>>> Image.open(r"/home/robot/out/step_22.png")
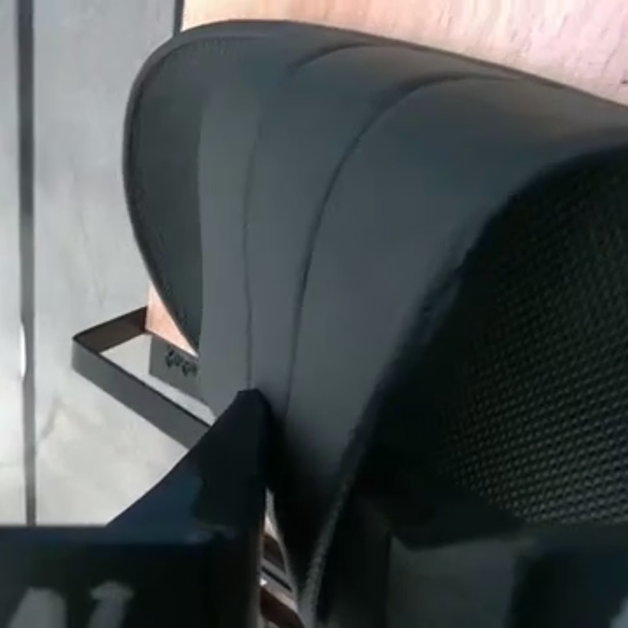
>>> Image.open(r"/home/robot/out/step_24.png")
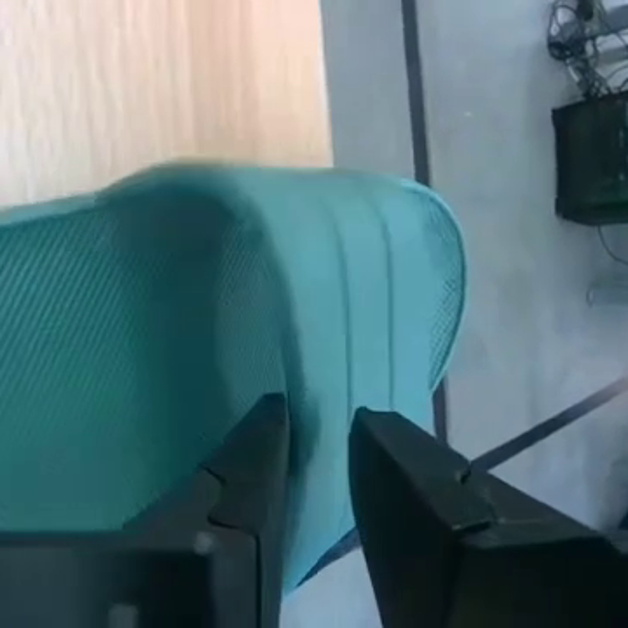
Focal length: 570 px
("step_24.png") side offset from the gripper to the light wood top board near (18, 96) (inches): 2.8 to the left
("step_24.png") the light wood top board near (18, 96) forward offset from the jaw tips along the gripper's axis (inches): 2.1
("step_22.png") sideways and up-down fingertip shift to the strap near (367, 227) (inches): 0.3 to the right, 1.6 up
